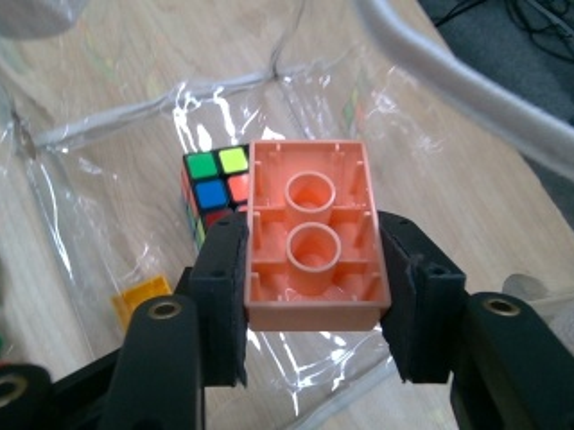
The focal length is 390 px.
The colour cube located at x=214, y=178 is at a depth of 21.6 cm.
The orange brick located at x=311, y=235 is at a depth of 9.4 cm.
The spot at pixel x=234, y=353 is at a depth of 7.3 cm.
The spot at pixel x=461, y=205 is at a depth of 32.5 cm.
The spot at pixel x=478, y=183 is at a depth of 33.7 cm.
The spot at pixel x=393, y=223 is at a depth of 9.4 cm.
